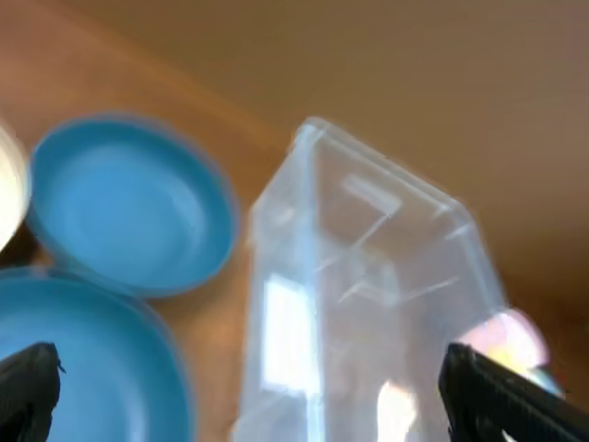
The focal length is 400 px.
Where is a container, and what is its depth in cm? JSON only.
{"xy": [376, 286], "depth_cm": 55.3}
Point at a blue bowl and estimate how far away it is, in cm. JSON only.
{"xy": [133, 219], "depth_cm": 41.0}
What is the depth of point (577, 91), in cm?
53.3
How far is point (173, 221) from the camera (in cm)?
43.5
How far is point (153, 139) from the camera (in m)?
0.442
